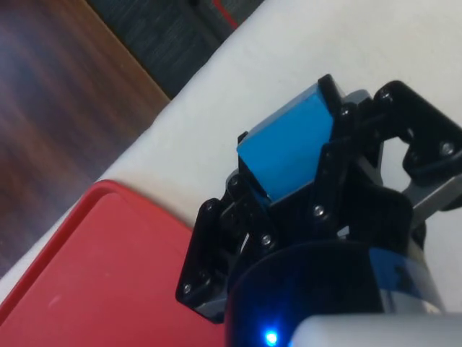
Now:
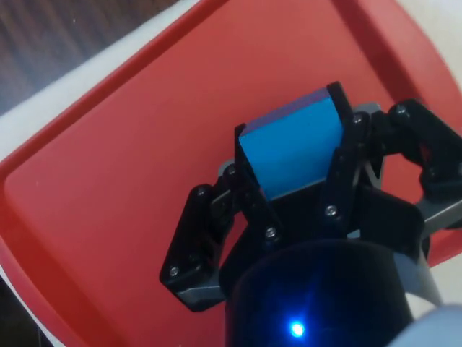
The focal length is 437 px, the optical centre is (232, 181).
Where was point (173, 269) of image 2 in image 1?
moved
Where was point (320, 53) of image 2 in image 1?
[141, 247]
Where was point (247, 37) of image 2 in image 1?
[89, 243]
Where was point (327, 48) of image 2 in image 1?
[144, 243]
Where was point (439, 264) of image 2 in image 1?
out of view
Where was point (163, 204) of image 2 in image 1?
out of view
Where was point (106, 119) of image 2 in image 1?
[13, 314]
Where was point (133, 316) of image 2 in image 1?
out of view
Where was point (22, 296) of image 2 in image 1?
out of view
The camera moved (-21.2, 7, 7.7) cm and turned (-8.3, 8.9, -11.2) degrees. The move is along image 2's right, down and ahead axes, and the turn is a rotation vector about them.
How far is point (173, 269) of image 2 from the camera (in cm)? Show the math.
Match in image 1: it moved, so can't triangulate
Depth by eye: about 16.7 cm
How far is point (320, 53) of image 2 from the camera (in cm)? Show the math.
Match in image 1: (141, 247)
Lens distortion: small
Without the rotation = (141, 247) rotated by (8.3, -8.9, 11.2) degrees = (63, 159)
Shift in x = 63 - 320 = -257 px
Pixels from centre = 63 - 232 = -169 px
Depth = (focal length * move right - pixels from centre * move ahead) / shift = (437 * (-21.2) - (-169) * 7.7) / (-257) = (-9264.4 - (-1301.3)) / (-257) = -7963.1 / (-257) = 31.0 cm
